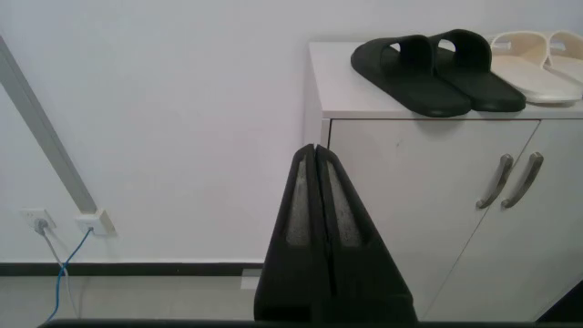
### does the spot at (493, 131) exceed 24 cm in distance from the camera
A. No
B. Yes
B. Yes

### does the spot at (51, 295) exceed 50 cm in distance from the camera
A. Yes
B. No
A. Yes

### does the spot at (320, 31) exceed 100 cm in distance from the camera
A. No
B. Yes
A. No

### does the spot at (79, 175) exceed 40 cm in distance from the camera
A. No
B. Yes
B. Yes

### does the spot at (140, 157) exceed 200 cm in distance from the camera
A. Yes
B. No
B. No

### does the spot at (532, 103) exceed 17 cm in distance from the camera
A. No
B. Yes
B. Yes

